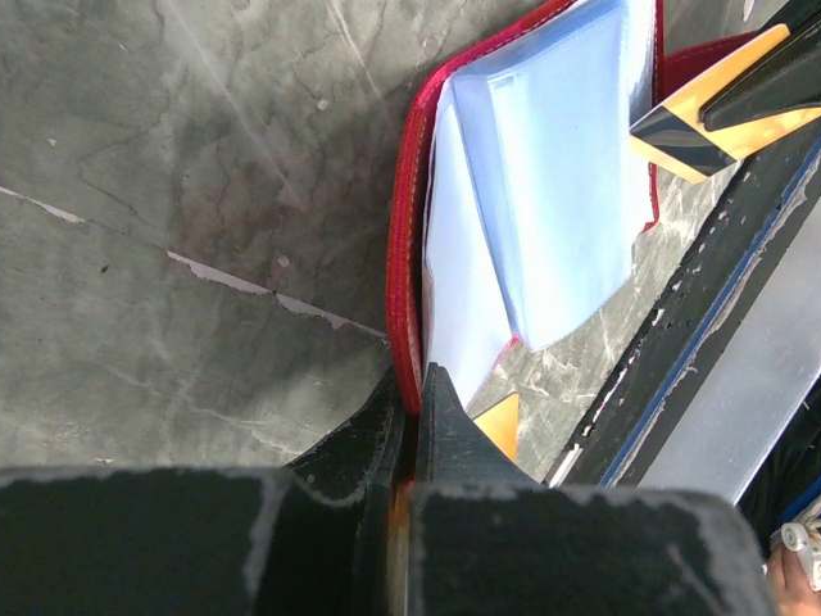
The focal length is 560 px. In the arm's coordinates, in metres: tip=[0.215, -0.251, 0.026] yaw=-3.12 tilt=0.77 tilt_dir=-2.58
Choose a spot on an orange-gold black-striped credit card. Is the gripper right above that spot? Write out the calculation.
Orange-gold black-striped credit card: at (693, 150)
Spot straight below the gripper: (381, 344)
Gap right in the image ≈ 0.122 m
Gap up in the image ≈ 0.042 m
Image right, in the arm's axes = (cos(yaw), sin(yaw)) = (cos(-3.12), sin(-3.12)) = (-1.000, -0.022)
Image up, in the arm's axes = (-sin(yaw), cos(yaw)) = (0.022, -1.000)
Move = gap right × image right + gap up × image up = 0.122 × (-1.000, -0.022) + 0.042 × (0.022, -1.000) = (-0.121, -0.045) m
Goal = tip + move = (0.215, -0.251) + (-0.121, -0.045) = (0.094, -0.296) m
Length of the move = √((-0.121)² + (-0.045)²) = 0.129 m
Lined up (within 0.02 m)? 0.129 ≥ 0.02, so no
